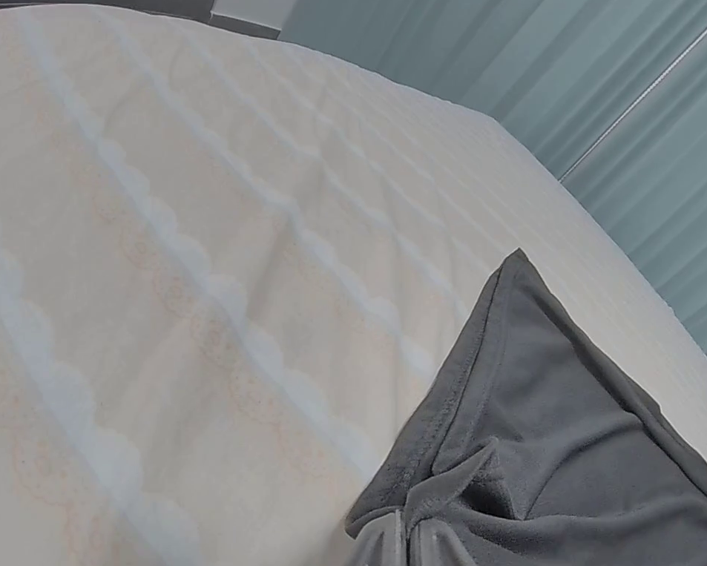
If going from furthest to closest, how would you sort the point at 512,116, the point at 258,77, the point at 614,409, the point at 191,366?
the point at 512,116, the point at 258,77, the point at 614,409, the point at 191,366

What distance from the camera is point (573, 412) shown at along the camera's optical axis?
23.8cm

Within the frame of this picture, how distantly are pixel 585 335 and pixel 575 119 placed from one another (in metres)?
1.345

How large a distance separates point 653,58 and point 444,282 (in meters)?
1.540

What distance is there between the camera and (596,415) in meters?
0.254

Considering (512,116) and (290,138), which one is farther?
(512,116)

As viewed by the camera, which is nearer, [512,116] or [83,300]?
[83,300]

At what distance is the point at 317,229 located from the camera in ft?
0.791

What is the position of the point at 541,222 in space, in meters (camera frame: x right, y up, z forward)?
(0.305, 0.105, 0.583)

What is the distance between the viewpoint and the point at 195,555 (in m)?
0.099

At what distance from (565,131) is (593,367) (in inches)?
54.16

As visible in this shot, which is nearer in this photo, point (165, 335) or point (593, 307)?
point (165, 335)

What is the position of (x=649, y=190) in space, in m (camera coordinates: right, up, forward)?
(1.109, 0.390, 1.199)

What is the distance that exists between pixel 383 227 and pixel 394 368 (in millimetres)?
124

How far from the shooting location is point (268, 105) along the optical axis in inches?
12.99

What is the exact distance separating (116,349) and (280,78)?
35.3 cm

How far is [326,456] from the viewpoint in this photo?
0.469ft

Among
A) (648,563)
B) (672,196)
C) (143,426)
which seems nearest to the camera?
(143,426)

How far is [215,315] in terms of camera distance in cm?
16.3

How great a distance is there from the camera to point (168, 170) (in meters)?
0.210

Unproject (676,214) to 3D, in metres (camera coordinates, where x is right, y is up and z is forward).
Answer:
(1.214, 0.303, 1.155)

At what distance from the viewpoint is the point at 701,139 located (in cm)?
103.4

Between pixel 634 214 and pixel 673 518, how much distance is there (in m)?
1.420
